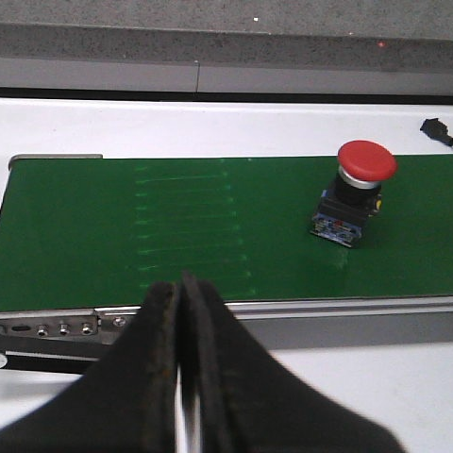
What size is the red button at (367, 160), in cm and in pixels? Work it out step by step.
Real size ≈ 3.7 cm
Edge pixels: (339, 160), (394, 160)
Size in pixels = 394 − 339 = 55 px
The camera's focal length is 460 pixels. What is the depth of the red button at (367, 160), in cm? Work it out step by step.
Distance from the camera = focal length × real size / size in pixels = 460 × 3.7 / 55 = 30.9 cm
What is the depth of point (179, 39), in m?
0.523
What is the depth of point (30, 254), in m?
0.333
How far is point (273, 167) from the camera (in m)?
0.410
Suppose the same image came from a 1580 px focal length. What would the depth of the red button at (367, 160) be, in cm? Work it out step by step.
Distance from the camera = focal length × real size / size in pixels = 1580 × 3.7 / 55 = 106.3 cm
